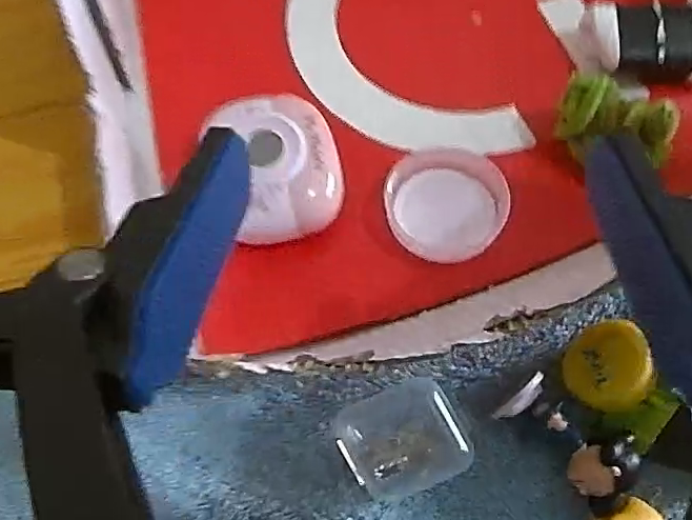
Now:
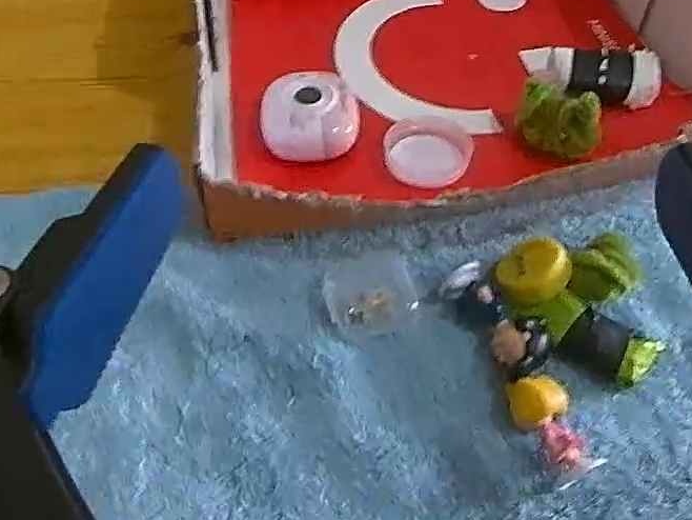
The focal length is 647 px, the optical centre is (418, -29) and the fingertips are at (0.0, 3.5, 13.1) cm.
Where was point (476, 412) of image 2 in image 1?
out of view
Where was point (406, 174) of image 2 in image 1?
[420, 242]
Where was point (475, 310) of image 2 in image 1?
[544, 437]
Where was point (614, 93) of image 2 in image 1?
[675, 69]
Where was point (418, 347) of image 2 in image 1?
[475, 496]
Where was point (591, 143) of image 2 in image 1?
[661, 160]
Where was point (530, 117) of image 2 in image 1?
[582, 132]
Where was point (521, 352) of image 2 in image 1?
[609, 487]
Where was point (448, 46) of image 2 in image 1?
[442, 5]
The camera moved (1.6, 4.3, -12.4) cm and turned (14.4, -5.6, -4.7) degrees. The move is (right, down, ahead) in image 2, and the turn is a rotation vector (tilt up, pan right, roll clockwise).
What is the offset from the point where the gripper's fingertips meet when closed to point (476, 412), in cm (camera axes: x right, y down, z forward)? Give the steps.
In image 1: out of view, so can't triangulate
Depth by eye ≈ 20.6 cm
Right of the camera ≈ 2.2 cm
Down from the camera ≈ 16.9 cm
Offset = (right, down, depth) − fingertips = (2.2, 16.9, 20.6) − (0.0, 3.5, 13.1) = (2.2, 13.4, 7.5) cm
If I closed now, would that point be between the fingertips? no
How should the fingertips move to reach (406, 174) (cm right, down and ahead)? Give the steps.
In image 1: (420, 242)
Lens distortion: noticeable, but triangulation still works here
With the camera's turn undone = (420, 242) rotated by (-14.4, 5.6, 4.7) degrees = (456, 464)
Shift in y = 464 − 174 = 290 px
Pixels from centre = 464 − (-29) = 493 px
Depth = (focal length × move down − pixels from centre × move ahead) ÷ shift = (647 × 4.3 − 493 × (-12.4)) ÷ 290 = (2782.1 − (-6113.2)) ÷ 290 = 8895.3 ÷ 290 = 30.7 cm
Right of the camera ≈ -0.6 cm
Down from the camera ≈ 9.9 cm
Offset = (right, down, depth) − fingertips = (-0.6, 9.9, 30.7) − (0.0, 3.5, 13.1) = (-0.6, 6.4, 17.6) cm
If I closed now, would that point be between the fingertips? no
